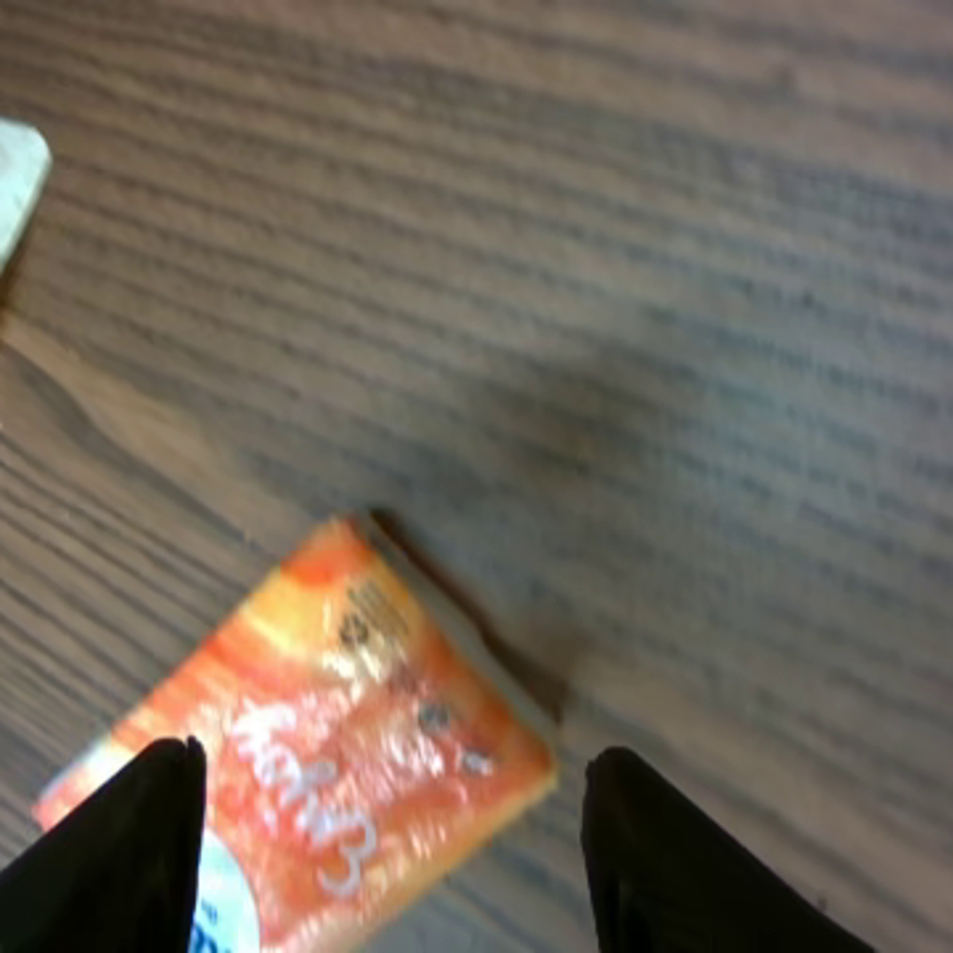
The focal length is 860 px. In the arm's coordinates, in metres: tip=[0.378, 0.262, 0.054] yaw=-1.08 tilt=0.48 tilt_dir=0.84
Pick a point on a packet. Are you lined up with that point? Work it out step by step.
Packet: at (369, 729)
Spot straight below the gripper: (435, 719)
Offset right in the image ≈ -0.010 m
Offset up in the image ≈ -0.002 m
Image right, in the arm's axes = (cos(yaw), sin(yaw)) = (cos(-1.08), sin(-1.08)) = (0.471, -0.882)
Image up, in the arm's axes = (-sin(yaw), cos(yaw)) = (0.882, 0.471)
Move = offset right × image right + offset up × image up = -0.010 × (0.471, -0.882) + (-0.002) × (0.882, 0.471) = (-0.006, 0.008) m
Goal = tip + move = (0.378, 0.262) + (-0.006, 0.008) = (0.372, 0.270) m
Distance to move = √((-0.006)² + 0.008²) = 0.010 m
Lined up (within 0.02 m)? 0.010 < 0.02, so yes
